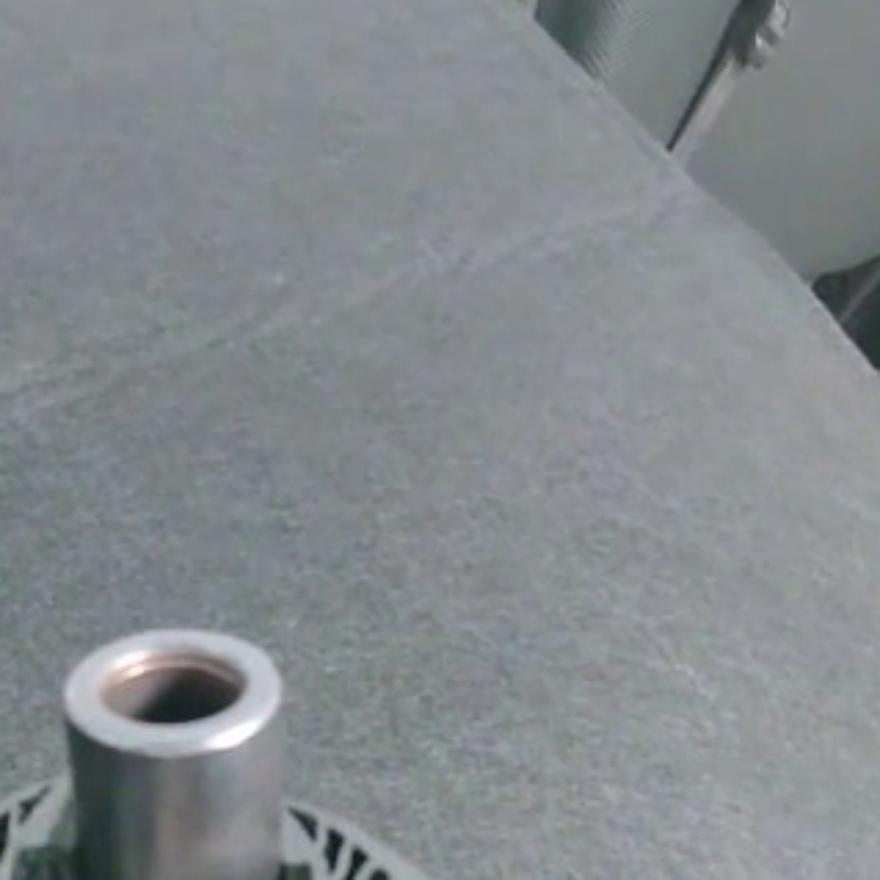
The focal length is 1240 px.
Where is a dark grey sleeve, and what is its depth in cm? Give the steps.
Pixel: (172, 823)
Edge pixels: (75, 838), (279, 838)
Span in the image = 279 - 75 = 204 px
Real span ≈ 2.0 cm
Depth = focal length · real span / span in the image = 1240 · 2.0 / 204 = 12.2 cm
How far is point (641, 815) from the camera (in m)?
0.290
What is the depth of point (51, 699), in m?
0.253
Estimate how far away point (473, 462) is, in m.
0.335
